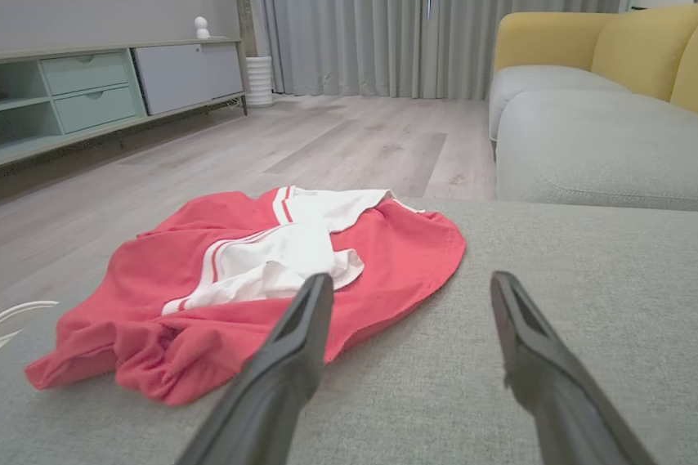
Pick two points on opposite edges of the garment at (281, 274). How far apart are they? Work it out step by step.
Physical size ≈ 28.9 cm
Edge pixels: (57, 339), (455, 224)
Size in the image = √((455 − 57)² + (339 − 224)²) = 414 px
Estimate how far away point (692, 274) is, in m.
0.301
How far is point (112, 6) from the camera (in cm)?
205.2
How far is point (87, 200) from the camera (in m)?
1.439
